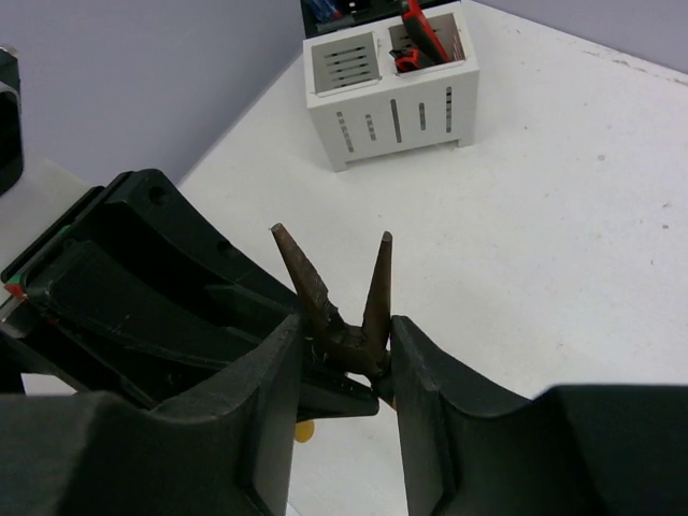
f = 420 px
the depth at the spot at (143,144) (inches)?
Roughly 23.5 in

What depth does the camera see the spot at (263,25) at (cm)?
Roughly 64.7 cm

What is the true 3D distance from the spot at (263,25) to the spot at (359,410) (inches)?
Roughly 25.8 in

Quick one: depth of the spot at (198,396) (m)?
Roughly 0.081 m

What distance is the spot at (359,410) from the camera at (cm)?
Roughly 16.6 cm

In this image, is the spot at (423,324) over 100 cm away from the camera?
No

